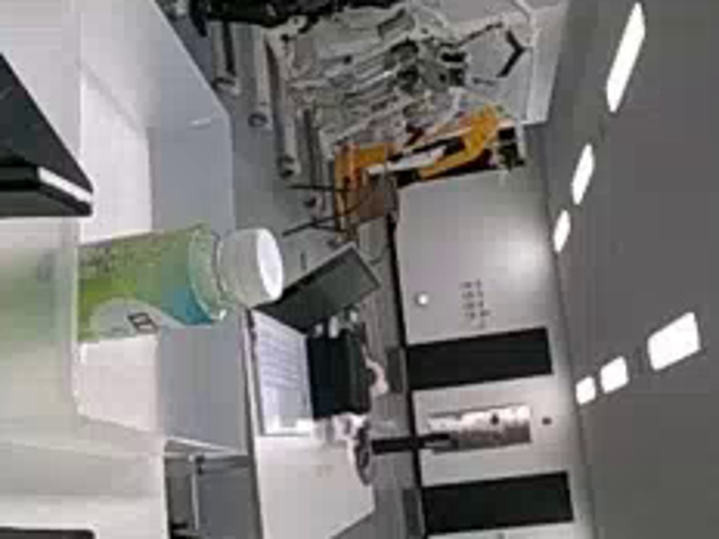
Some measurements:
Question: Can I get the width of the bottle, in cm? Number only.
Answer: 5.0

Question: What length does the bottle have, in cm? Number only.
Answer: 11.0

